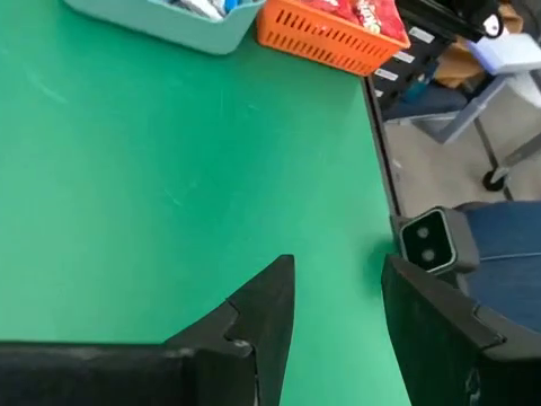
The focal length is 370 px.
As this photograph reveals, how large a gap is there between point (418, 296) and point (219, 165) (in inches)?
8.00

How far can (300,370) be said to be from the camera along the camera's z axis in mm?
212

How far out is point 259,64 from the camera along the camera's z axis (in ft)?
1.089

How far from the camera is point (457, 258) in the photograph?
23.6cm

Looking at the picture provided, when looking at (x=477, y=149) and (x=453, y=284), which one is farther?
(x=477, y=149)

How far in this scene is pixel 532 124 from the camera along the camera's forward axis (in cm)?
225.7

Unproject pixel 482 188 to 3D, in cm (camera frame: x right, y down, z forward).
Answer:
(109.4, -7.2, 180.5)

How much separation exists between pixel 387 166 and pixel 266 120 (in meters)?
0.122

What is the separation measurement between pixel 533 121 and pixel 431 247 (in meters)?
2.670

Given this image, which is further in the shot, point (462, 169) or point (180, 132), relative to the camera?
point (462, 169)

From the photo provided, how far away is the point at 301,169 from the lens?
0.951 feet

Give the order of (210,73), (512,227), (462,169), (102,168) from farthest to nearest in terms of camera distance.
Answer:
(462,169) → (512,227) → (210,73) → (102,168)

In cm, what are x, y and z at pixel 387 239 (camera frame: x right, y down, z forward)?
(9.5, 3.0, 29.1)

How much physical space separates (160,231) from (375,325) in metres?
0.156

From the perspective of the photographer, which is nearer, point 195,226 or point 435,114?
point 195,226

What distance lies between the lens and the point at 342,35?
0.334 metres

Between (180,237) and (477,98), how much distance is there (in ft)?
3.405

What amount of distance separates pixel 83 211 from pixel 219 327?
17.5 cm

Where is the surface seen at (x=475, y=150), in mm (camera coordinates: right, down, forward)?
(1133, -290, 1947)

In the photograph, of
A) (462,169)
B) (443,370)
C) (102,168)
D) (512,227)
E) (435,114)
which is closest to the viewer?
(443,370)

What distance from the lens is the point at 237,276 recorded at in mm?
226

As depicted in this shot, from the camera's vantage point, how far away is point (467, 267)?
0.240m

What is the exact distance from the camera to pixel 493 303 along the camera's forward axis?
415mm
